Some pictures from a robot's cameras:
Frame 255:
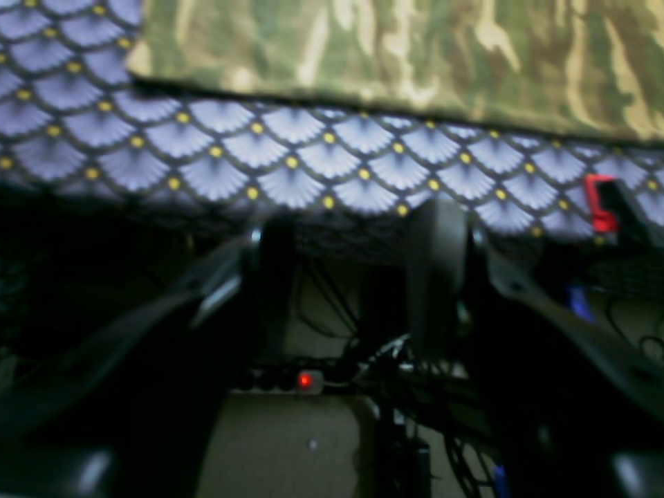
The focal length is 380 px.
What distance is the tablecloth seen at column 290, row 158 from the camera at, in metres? 0.203 metres
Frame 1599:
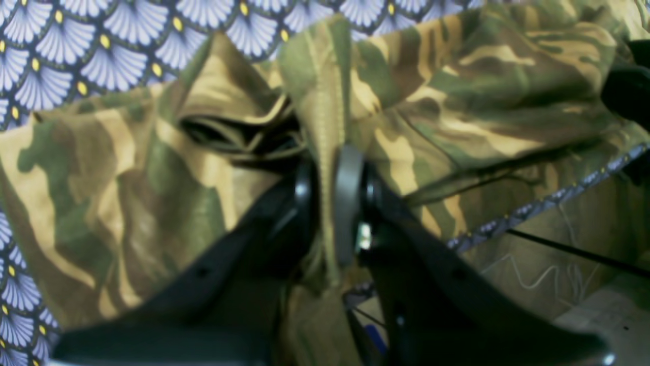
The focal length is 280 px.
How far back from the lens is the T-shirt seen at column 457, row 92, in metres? 0.168 metres
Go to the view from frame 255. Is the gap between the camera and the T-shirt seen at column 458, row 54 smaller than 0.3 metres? yes
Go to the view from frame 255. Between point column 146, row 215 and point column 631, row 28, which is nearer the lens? point column 146, row 215
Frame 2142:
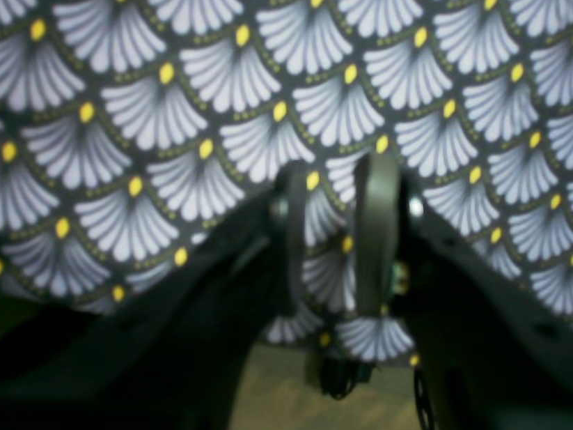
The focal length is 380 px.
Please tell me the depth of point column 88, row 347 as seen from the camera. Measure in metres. 0.063 metres
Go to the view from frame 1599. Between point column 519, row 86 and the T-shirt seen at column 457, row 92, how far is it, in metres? 0.037 metres
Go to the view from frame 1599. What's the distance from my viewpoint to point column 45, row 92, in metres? 0.143 metres
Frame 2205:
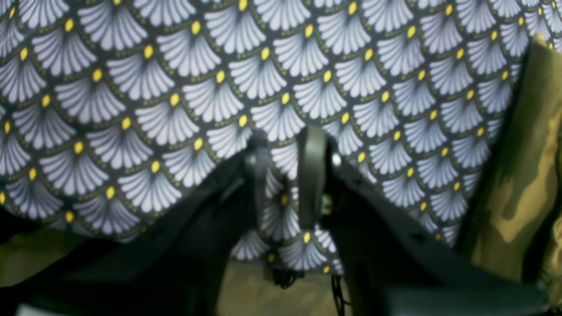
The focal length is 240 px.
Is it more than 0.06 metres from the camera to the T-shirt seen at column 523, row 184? yes
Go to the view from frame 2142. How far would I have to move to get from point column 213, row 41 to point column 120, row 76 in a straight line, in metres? 0.033 metres
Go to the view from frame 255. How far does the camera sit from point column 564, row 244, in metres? 0.212 metres
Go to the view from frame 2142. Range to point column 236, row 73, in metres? 0.134 metres
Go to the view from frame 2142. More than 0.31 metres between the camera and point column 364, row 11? no
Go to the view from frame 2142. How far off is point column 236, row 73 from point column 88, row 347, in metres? 0.101 metres
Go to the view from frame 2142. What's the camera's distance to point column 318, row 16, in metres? 0.131 metres
